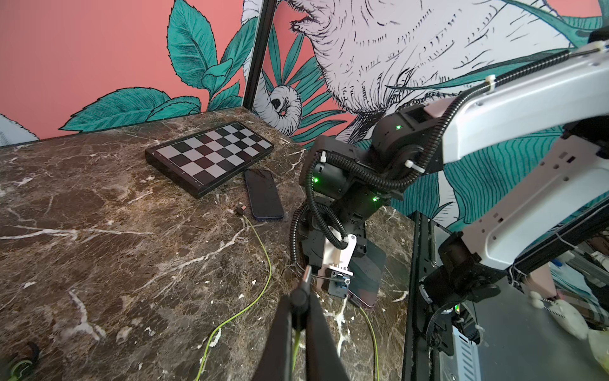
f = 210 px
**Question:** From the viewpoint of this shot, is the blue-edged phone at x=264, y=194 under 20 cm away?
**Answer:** no

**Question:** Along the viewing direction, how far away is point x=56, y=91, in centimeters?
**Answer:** 40.0

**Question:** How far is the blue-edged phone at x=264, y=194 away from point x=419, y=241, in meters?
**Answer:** 0.442

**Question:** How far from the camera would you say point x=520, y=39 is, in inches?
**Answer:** 18.2

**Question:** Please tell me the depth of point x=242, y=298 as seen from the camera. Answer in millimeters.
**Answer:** 318

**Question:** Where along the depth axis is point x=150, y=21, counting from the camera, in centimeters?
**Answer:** 47.0

